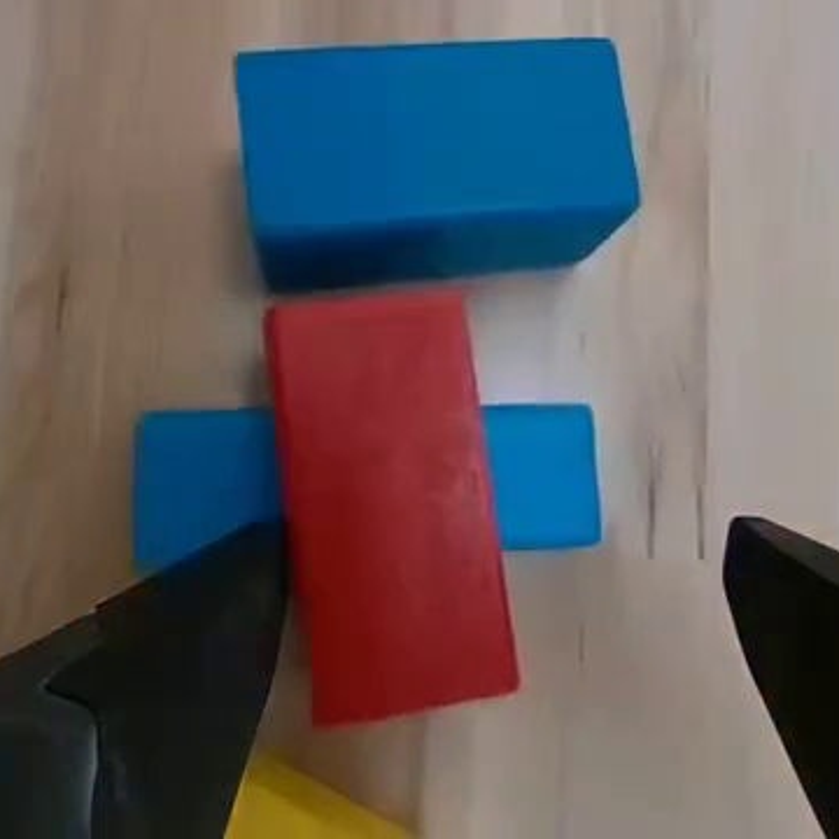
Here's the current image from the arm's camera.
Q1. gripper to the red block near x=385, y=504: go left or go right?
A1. I'd say left.

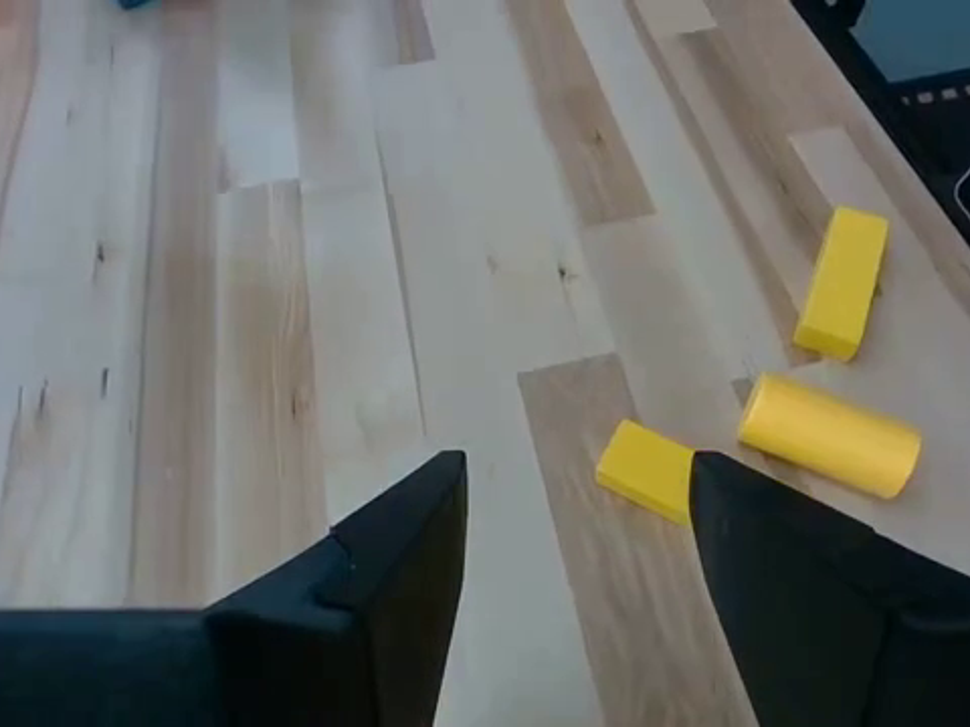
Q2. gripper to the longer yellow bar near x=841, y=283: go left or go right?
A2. I'd say right.

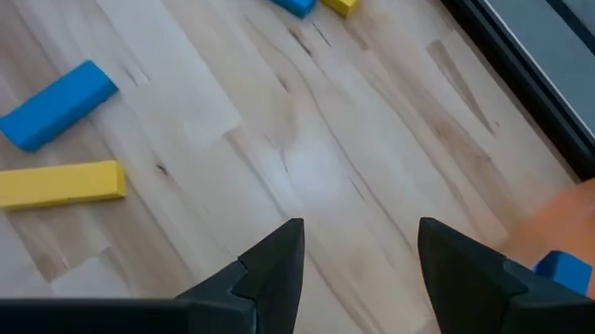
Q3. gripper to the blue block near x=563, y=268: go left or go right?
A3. I'd say right.

